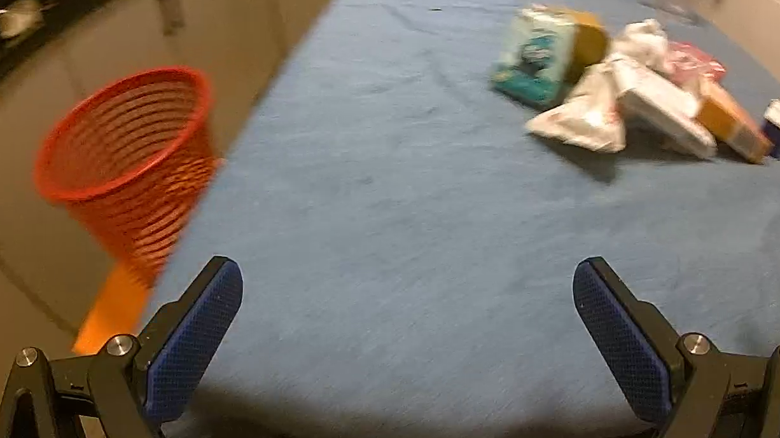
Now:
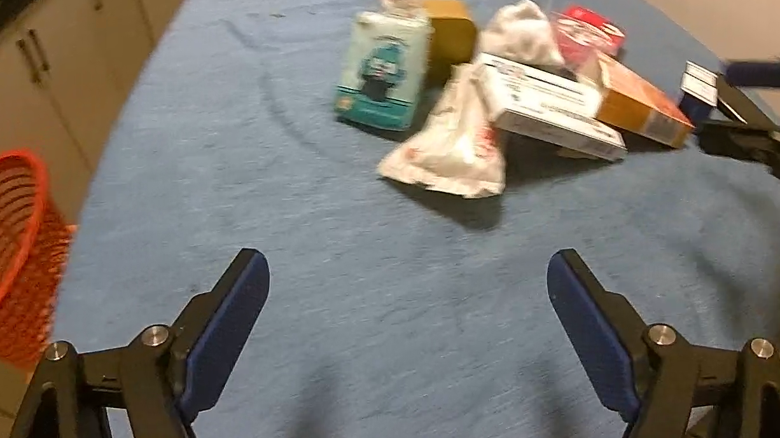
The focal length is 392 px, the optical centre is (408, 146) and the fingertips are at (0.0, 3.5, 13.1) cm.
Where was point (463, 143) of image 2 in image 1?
[595, 113]
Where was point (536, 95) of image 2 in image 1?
[653, 88]
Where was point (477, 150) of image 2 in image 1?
[606, 118]
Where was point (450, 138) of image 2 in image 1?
[585, 108]
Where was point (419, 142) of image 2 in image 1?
[560, 109]
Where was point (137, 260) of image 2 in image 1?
[309, 155]
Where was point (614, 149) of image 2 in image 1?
[707, 147]
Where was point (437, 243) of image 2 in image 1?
[568, 182]
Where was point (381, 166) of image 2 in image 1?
[529, 123]
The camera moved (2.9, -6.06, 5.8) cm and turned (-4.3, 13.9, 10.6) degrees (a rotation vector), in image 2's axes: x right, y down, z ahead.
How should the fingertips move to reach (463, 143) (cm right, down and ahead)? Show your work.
Match in image 1: (595, 113)
Lens distortion: too large to triangulate
Depth by eye ≈ 21.6 cm
Right of the camera = (x - centre x) * depth / focal length = (463 - 408) * 21.6 / 392 = 3.0 cm
Down from the camera = (y - centre y) * depth / focal length = (143 - 146) * 21.6 / 392 = -0.2 cm
Offset = (right, down, depth) - fingertips = (3.0, -0.2, 21.6) - (0.0, 3.5, 13.1) = (3.0, -3.7, 8.5) cm
Between the fingers? no
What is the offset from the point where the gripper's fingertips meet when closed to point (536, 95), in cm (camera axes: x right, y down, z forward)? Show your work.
Match in image 1: (653, 88)
Lens distortion: too large to triangulate
Depth by eye ≈ 22.3 cm
Right of the camera ≈ 7.6 cm
Down from the camera ≈ -3.0 cm
Offset = (right, down, depth) - fingertips = (7.6, -3.0, 22.3) - (0.0, 3.5, 13.1) = (7.6, -6.5, 9.2) cm
Between the fingers? no
